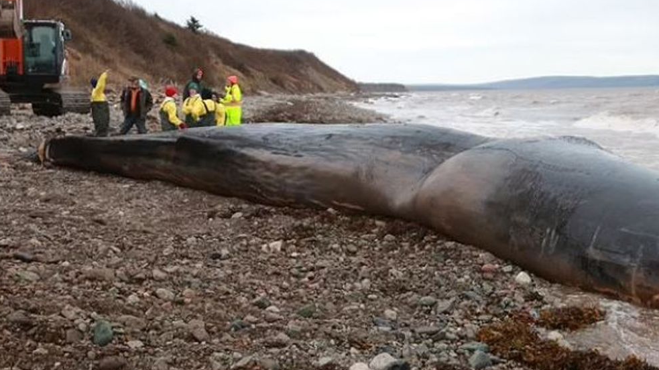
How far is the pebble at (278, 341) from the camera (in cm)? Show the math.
Endpoints: (265, 345), (289, 337)
Physical size ≈ 12.1 cm
Apparent size = √((289 − 265)² + (345 − 337)²) = 25 px
Focal length ≈ 770 px
Depth = focal length × physical size / apparent size = 770 × 12.1 / 25 = 372.7 cm
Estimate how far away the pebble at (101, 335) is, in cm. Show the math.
Endpoints: (102, 320), (102, 346)
Physical size ≈ 11.6 cm
Apparent size = 346 − 320 = 26 px
Depth = focal length × physical size / apparent size = 770 × 11.6 / 26 = 343.5 cm
